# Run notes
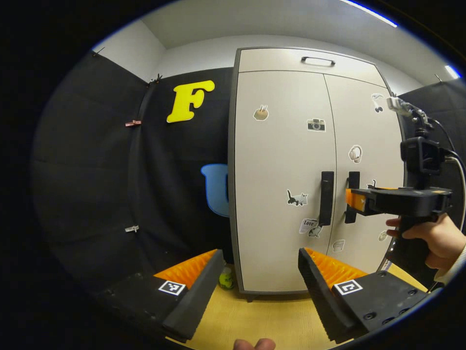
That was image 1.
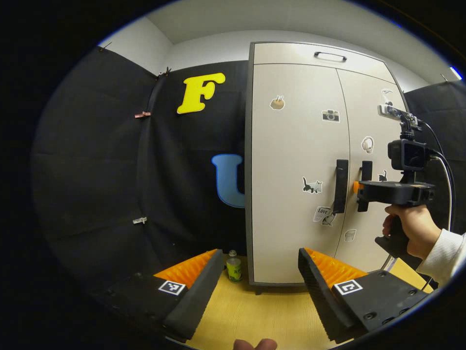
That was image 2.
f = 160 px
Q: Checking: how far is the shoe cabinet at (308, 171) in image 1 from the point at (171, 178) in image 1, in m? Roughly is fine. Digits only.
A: 0.74
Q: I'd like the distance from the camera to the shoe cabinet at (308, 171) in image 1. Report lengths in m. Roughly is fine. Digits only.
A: 0.35
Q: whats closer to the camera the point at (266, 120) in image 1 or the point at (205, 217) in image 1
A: point at (266, 120) in image 1
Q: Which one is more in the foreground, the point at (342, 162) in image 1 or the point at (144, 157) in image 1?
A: point at (342, 162) in image 1
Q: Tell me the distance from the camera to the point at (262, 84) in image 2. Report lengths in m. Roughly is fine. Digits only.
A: 0.36
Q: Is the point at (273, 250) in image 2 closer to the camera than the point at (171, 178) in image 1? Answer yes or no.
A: Yes
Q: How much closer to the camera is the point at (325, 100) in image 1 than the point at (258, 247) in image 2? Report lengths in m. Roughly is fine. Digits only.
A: 0.09
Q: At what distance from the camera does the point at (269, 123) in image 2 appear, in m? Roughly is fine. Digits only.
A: 0.37
